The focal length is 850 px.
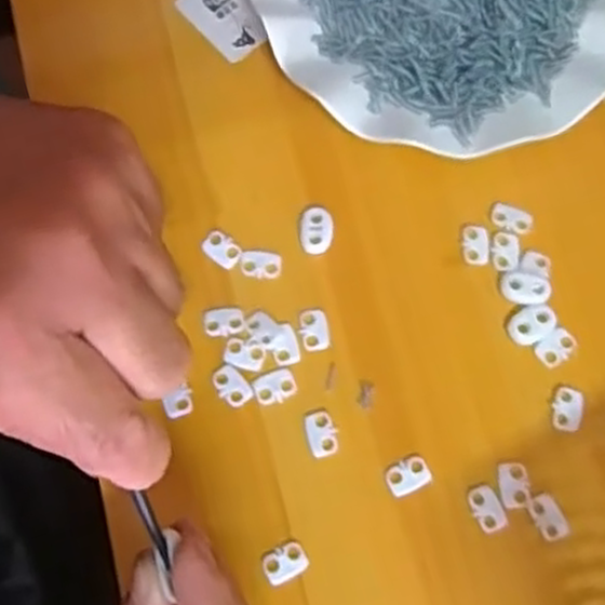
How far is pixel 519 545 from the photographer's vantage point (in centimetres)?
36.4

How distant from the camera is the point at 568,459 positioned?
373mm

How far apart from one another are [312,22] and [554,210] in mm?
148

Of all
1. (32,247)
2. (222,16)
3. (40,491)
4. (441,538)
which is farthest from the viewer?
(40,491)

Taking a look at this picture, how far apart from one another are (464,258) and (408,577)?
0.466ft

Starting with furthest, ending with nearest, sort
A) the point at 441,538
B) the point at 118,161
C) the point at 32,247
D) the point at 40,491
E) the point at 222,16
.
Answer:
1. the point at 40,491
2. the point at 222,16
3. the point at 441,538
4. the point at 118,161
5. the point at 32,247

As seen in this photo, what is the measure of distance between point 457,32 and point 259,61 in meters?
0.10

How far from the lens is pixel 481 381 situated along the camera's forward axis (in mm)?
381

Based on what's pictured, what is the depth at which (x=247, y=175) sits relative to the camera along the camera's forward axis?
40.1 centimetres

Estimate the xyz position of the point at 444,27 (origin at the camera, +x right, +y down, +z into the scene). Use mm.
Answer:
(70, -136, 415)

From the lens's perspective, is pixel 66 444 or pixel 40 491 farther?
pixel 40 491

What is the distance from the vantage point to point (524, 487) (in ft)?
1.21

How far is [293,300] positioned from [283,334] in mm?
16

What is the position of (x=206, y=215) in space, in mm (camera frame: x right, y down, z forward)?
(-45, -41, 397)

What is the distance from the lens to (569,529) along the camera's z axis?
0.36 meters

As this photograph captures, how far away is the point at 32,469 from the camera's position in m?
0.48

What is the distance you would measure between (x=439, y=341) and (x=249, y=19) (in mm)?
191

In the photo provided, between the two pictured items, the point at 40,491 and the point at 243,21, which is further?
the point at 40,491

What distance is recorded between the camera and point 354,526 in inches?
14.39

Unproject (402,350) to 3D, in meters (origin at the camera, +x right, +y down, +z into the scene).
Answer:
(0.045, 0.021, 0.384)

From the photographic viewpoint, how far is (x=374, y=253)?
0.39 m

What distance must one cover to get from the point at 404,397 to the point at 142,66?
0.673 ft

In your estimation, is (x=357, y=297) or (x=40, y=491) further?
(x=40, y=491)
